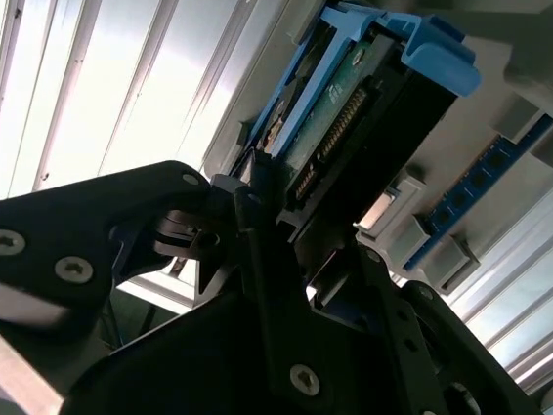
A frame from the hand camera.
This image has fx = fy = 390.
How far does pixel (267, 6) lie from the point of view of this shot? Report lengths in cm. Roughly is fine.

Close to 23 centimetres.

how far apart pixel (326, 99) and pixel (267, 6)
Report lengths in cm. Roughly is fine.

About 13 centimetres apart.

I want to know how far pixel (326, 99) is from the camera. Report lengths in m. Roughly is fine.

Maybe 0.13 metres.

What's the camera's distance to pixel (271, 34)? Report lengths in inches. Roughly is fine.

9 inches.

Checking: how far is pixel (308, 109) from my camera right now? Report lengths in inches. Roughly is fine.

Close to 6 inches.

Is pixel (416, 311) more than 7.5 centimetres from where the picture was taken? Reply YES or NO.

YES

